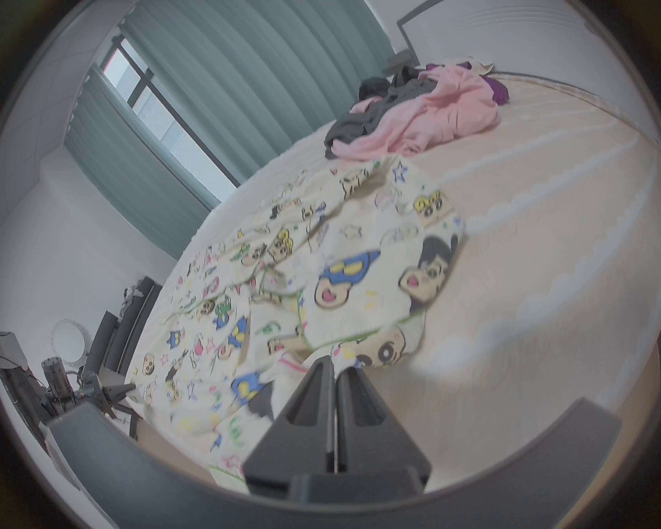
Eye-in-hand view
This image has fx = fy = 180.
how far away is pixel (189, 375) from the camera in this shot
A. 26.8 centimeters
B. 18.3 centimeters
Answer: B. 18.3 centimeters
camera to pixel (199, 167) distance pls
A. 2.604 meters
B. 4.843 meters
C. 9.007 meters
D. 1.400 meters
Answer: D. 1.400 meters
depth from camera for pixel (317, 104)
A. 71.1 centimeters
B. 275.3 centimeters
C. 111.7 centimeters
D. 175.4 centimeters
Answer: C. 111.7 centimeters
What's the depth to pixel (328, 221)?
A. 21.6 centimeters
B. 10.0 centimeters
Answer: A. 21.6 centimeters
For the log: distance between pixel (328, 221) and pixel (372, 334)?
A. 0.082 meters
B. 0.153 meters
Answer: B. 0.153 meters
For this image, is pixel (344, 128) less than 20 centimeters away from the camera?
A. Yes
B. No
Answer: B. No
